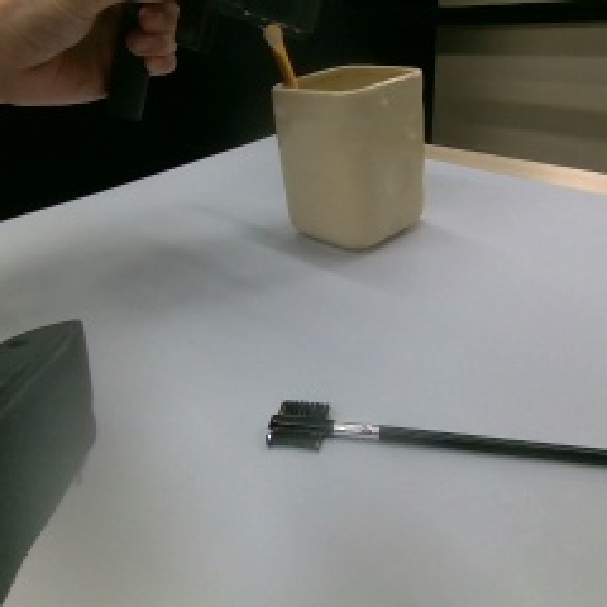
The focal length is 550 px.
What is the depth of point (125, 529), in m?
0.210
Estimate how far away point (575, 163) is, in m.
1.468
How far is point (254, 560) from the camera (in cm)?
19.2
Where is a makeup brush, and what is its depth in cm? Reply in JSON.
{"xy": [276, 46], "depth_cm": 37.5}
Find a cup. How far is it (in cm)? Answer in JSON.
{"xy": [350, 112], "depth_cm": 33.3}
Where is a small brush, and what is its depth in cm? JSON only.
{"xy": [299, 428], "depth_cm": 24.0}
